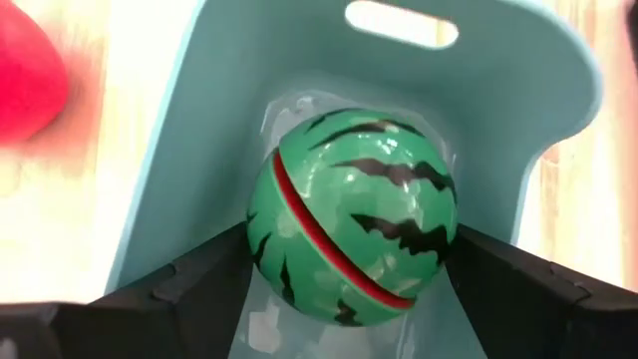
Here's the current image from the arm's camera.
If I want the fingers aimed exactly at the watermelon ball near (351,222), how do I shift them without going forward, in m? Number only. Positive means right and down.
-0.003, -0.021
how far forward along the gripper's pointing direction is the red ball near (34,80) relative to the finger tips
(Unit: m) Number only.
0.014
Does the red ball near (34,80) lie on the left-hand or right-hand side of the gripper?
left
distance camera the watermelon ball near (351,222)
(Unit: m) Number only.
0.075
